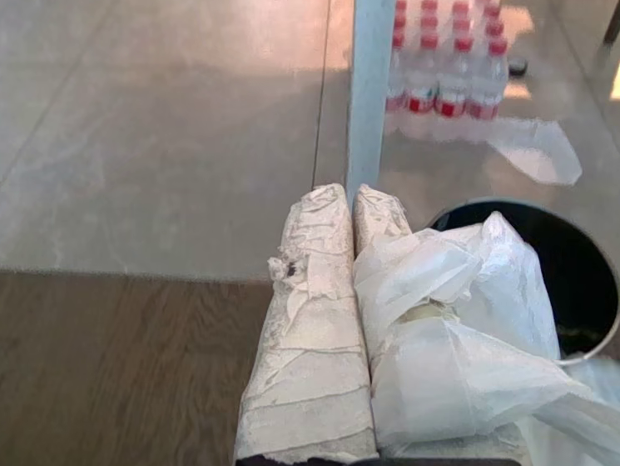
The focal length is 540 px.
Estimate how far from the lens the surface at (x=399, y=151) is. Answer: 1.132 metres
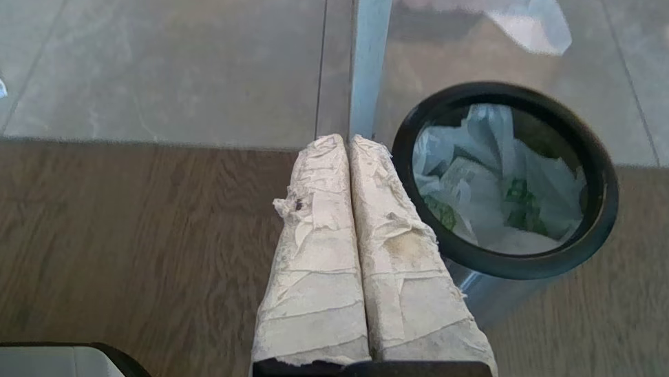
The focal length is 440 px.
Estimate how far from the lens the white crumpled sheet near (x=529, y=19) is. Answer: 1.012 metres
